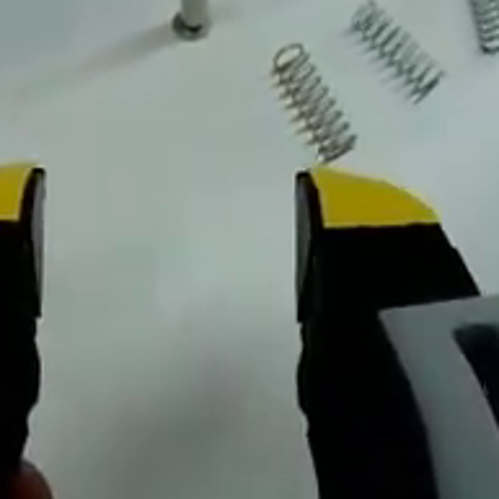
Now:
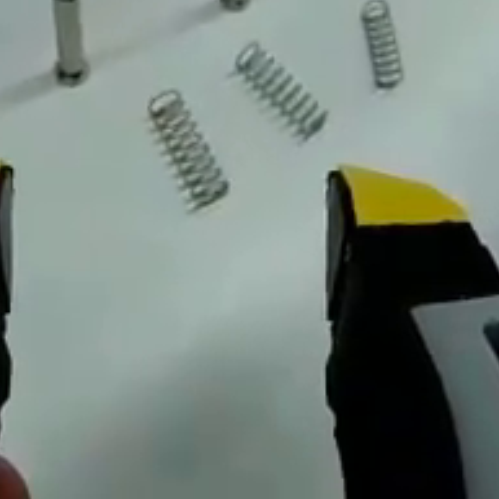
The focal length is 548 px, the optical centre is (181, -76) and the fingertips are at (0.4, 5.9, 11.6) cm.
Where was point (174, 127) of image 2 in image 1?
[300, 81]
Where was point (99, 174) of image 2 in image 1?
[223, 128]
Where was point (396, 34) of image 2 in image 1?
out of view
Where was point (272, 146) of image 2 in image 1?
[391, 103]
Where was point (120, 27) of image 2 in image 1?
out of view
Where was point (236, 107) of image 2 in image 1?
[354, 64]
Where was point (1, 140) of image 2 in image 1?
[103, 102]
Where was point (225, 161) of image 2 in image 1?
[351, 115]
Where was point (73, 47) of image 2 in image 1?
out of view
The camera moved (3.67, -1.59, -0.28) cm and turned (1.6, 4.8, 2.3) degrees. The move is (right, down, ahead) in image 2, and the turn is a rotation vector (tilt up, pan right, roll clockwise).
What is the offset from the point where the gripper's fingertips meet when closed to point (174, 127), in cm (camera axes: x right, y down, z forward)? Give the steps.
In image 1: (300, 81)
Lens distortion: too large to triangulate
Depth ≈ 23.2 cm
Right of the camera ≈ -0.3 cm
Down from the camera ≈ 9.1 cm
Offset = (right, down, depth) − fingertips = (-0.3, 9.1, 23.2) − (0.4, 5.9, 11.6) = (-0.7, 3.2, 11.6) cm
Between the fingers? no
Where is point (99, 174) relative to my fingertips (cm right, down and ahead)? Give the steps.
In image 1: (223, 128)
Lens distortion: too large to triangulate
Depth ≈ 21.0 cm
Right of the camera ≈ -3.4 cm
Down from the camera ≈ 10.4 cm
Offset = (right, down, depth) − fingertips = (-3.4, 10.4, 21.0) − (0.4, 5.9, 11.6) = (-3.8, 4.5, 9.4) cm
Between the fingers? no
